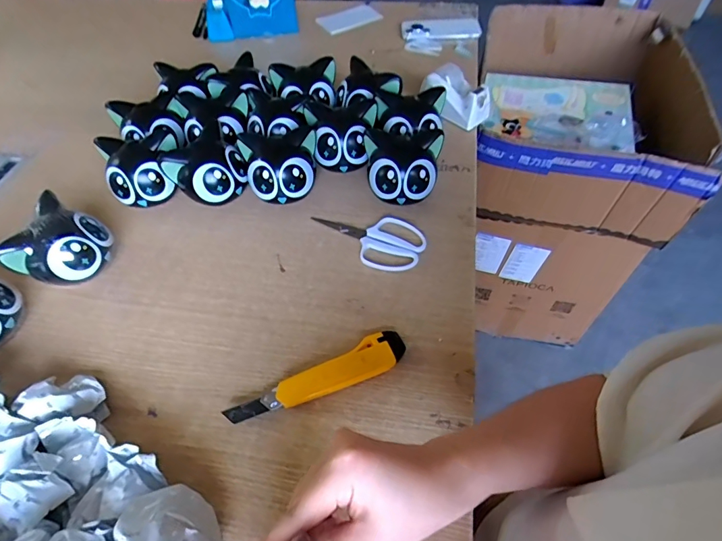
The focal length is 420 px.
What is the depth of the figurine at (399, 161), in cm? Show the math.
Edge pixels: (364, 139), (444, 139)
True size parallel to the image plane: about 10.7 cm
Size in the image = 444 - 364 = 80 px
Depth = focal length * true size / size in the image = 420 * 10.7 / 80 = 56.2 cm
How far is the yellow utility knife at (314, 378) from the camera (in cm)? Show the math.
Edge pixels: (233, 423), (400, 336)
True size parallel to the image plane: about 19.2 cm
Size in the image = sqrt((400 - 233)^2 + (423 - 336)^2) = 188 px
Depth = focal length * true size / size in the image = 420 * 19.2 / 188 = 42.9 cm
